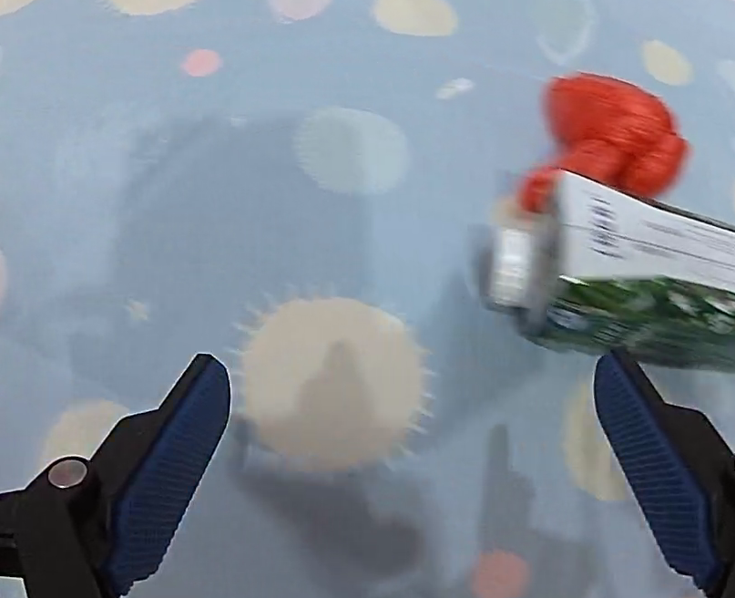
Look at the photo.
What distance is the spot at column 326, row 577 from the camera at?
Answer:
162mm
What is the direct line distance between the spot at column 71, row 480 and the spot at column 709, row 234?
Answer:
204mm
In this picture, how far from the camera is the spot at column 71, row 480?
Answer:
75mm
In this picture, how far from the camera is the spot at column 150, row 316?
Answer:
187mm
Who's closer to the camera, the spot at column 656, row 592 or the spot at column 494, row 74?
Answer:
the spot at column 656, row 592
